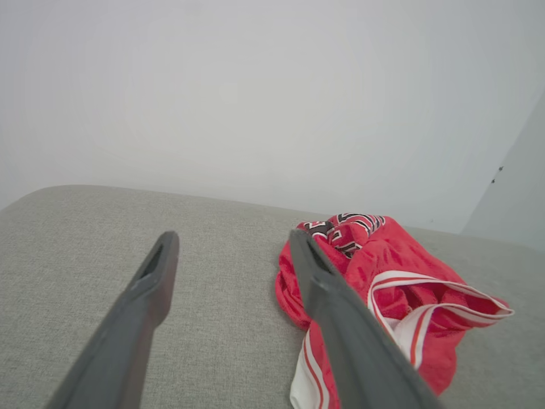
1. Could you estimate how far pixel column 289, row 387 is from the camera? Reply in plain English.
About 0.230 m.
2. In this picture, how far from the camera is pixel column 482, row 166? Reply in plain English.
Somewhere near 0.760 m.
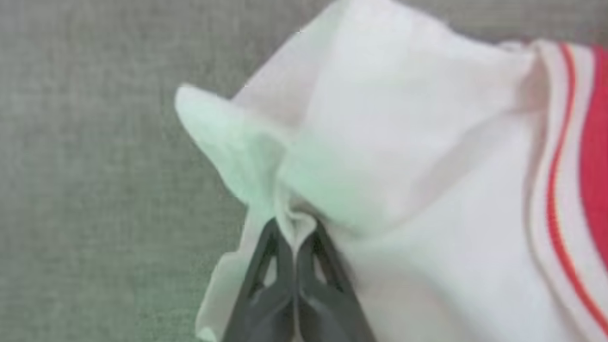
3. Could you estimate how far pixel column 120, row 49 is from the camera? Reply in plain English.
About 0.113 m.
4. In this picture, how far from the camera is pixel column 198, row 42? Reply in plain English.
Somewhere near 0.113 m.
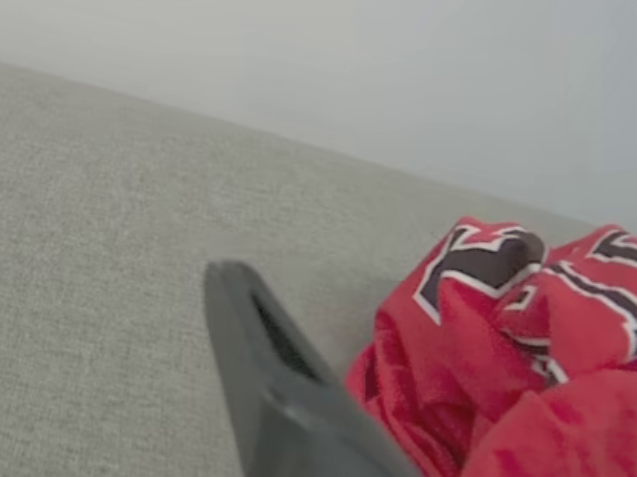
5. Could you estimate how far pixel column 547, row 117 is from the camera? Reply in plain English.
About 0.702 m.
6. In this picture, how far from the camera is pixel column 367, row 80? Reply in plain English.
Somewhere near 0.652 m.
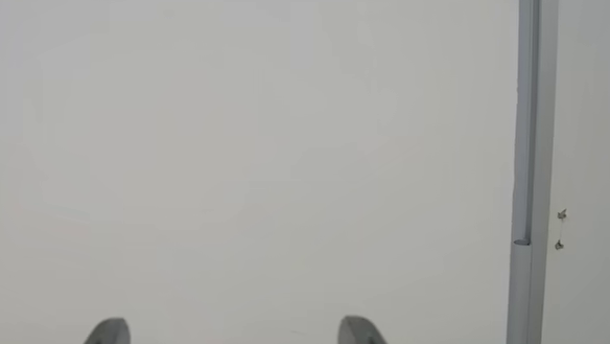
7. Could you estimate how far pixel column 473, row 336 is from the camera? Reply in plain English.
About 0.642 m.
8. In this picture, how far from the camera is pixel column 110, row 25? Reply in plain English.
Somewhere near 0.554 m.
